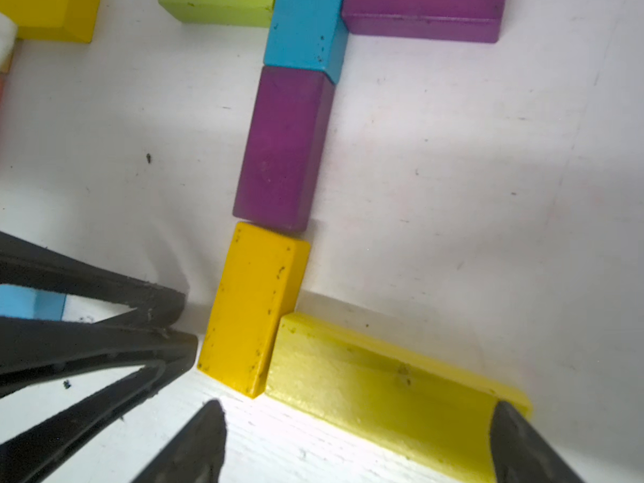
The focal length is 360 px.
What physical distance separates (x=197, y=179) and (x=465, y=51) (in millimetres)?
126

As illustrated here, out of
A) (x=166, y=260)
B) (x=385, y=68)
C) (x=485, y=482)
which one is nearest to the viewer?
(x=485, y=482)

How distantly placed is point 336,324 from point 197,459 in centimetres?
7.2

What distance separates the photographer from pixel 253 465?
0.527ft

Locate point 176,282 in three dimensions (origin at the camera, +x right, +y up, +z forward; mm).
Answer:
(-66, -17, 175)

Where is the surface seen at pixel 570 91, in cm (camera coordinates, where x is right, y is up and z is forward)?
(8.8, 4.9, 11.8)

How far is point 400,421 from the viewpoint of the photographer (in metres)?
0.126

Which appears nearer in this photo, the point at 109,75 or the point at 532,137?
the point at 532,137

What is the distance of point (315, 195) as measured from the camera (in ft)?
0.497

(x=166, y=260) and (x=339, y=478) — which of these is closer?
(x=339, y=478)

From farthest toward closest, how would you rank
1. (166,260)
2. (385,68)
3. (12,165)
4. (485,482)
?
(12,165) > (166,260) > (385,68) > (485,482)

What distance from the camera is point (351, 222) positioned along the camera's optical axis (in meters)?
0.146

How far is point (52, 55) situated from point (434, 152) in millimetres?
218

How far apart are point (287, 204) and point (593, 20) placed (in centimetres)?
12.6

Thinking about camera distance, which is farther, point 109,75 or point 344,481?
point 109,75

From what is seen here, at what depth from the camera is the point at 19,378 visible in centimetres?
11.9

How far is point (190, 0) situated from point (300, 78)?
6.6 cm

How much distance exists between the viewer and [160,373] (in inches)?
5.96

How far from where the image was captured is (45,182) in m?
0.206

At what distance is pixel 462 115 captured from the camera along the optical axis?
0.130 m

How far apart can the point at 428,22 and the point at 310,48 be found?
1.79 inches

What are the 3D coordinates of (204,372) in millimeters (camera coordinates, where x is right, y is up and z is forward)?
(-47, -49, 153)

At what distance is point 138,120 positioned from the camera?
7.27 inches
